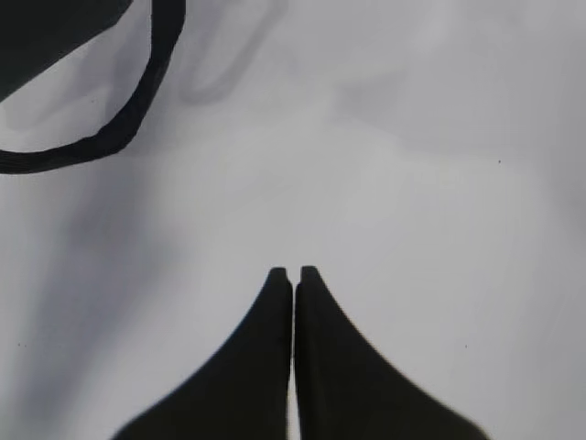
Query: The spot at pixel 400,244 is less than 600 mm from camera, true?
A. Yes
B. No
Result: A. Yes
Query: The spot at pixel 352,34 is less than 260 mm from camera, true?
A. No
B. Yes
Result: A. No
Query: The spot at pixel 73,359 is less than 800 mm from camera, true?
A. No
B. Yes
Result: B. Yes
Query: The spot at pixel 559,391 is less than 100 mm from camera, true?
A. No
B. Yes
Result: A. No
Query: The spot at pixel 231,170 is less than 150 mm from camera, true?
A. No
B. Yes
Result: A. No
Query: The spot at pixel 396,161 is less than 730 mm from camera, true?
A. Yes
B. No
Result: A. Yes
